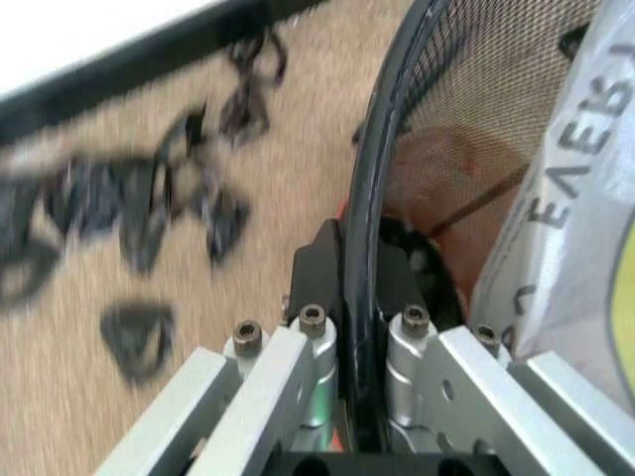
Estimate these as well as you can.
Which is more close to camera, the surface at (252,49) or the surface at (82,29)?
When the surface at (252,49) and the surface at (82,29) are compared by distance to the camera, the closer is the surface at (82,29).
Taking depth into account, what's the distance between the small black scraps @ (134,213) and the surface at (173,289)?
The small black scraps @ (134,213) and the surface at (173,289) sit about 2.8 in from each other.
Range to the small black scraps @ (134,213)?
The photo places the small black scraps @ (134,213) at a depth of 13.1 in.
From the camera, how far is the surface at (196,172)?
The surface at (196,172) lies at roughly 13.7 in from the camera.
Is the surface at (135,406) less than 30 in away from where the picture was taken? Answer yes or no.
Yes.
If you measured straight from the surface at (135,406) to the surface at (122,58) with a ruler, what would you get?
distance from the surface at (135,406) to the surface at (122,58) is roughly 9.9 in
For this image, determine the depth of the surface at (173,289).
The surface at (173,289) is at a depth of 12.9 in.
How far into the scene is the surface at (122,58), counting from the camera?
The camera sees the surface at (122,58) at a depth of 12.2 in.
